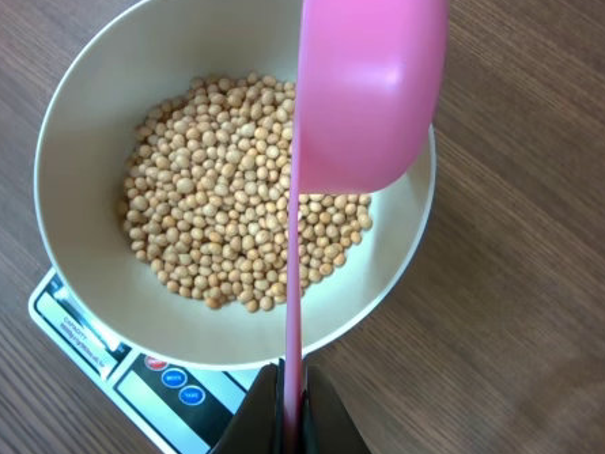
Question: Please tell me the depth of point <541, 450> as seen from the camera.
Answer: 24.9 cm

Question: Please tell me the depth of point <382, 2> as seen from the camera.
Answer: 11.1 cm

Question: Please tell me the depth of point <59, 60> as seen from the camera.
Answer: 30.8 cm

